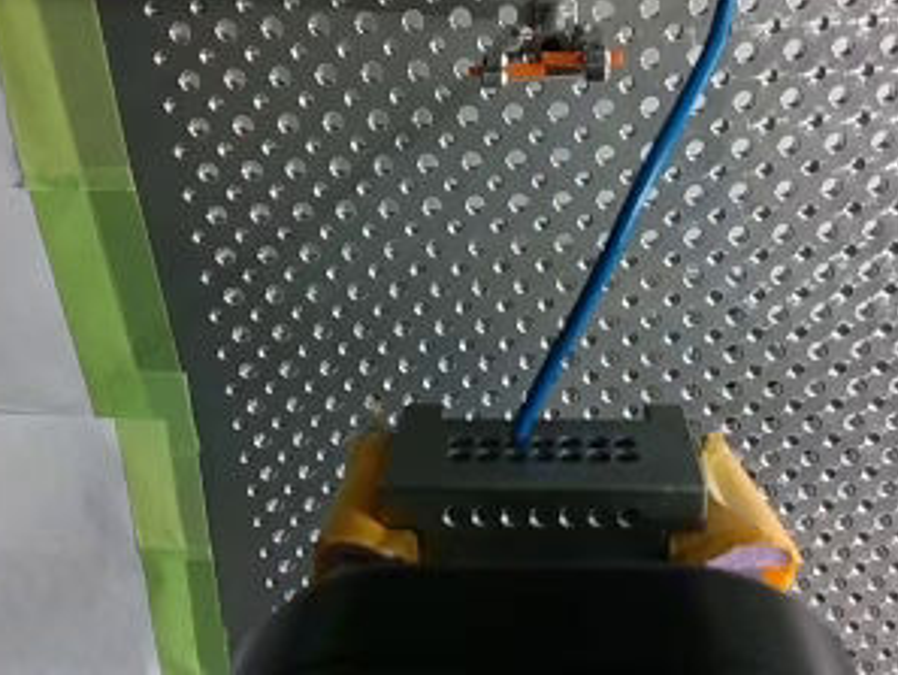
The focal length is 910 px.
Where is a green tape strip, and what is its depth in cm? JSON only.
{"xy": [37, 1], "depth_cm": 38.6}
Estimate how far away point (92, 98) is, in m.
0.402
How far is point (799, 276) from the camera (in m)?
0.426
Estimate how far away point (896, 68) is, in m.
0.387
